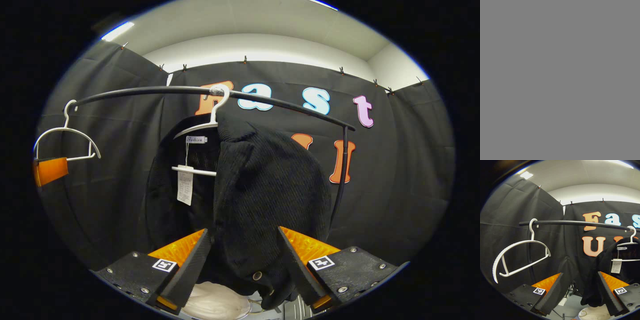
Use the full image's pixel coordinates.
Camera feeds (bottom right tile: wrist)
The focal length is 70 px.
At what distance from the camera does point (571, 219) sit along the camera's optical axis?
3.950 ft

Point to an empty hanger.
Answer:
(516, 257)

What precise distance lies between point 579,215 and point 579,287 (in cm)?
152.7

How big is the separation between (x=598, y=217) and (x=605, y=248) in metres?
0.551

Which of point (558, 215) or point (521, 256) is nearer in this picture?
point (521, 256)

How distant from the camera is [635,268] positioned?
0.170 m

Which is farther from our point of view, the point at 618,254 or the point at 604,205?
the point at 604,205

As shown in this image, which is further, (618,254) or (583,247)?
(583,247)

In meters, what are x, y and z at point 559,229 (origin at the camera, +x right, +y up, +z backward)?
(-0.006, 0.185, -1.128)

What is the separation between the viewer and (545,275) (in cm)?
74.4

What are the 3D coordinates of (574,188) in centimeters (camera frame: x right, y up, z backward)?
(29.3, 190.1, -170.2)

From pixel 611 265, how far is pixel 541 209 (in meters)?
0.956

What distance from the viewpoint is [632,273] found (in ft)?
0.579

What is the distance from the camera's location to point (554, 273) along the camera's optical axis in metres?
0.888

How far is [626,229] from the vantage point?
0.221m

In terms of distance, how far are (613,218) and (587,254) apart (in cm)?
72.5

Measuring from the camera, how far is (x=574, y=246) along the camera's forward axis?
111.5 centimetres

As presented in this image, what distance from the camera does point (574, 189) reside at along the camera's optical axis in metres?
1.702
